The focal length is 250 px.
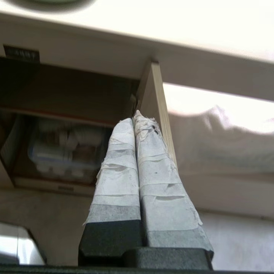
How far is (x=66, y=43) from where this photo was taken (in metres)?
0.438

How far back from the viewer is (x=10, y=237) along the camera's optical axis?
2.647ft

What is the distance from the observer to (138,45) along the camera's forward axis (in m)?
0.434

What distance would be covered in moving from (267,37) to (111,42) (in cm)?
31.4

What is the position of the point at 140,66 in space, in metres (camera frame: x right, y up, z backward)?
(0.007, 0.136, -0.481)

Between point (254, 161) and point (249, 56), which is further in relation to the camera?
point (254, 161)

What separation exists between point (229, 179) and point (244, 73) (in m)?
0.554

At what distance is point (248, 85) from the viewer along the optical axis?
519 millimetres

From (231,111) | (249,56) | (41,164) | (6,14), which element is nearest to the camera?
(6,14)

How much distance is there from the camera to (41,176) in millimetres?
1065

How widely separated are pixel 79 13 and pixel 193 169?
0.651 meters

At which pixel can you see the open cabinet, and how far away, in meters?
[52, 114], 0.808 meters

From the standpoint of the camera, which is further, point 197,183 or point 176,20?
point 197,183

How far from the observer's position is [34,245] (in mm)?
807

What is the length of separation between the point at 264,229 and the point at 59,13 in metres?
1.357

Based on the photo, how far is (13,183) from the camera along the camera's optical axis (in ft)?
3.482

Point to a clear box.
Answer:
(63,152)

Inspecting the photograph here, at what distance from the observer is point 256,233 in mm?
1276

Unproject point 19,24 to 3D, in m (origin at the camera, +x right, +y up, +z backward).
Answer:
(-0.203, 0.194, -0.408)
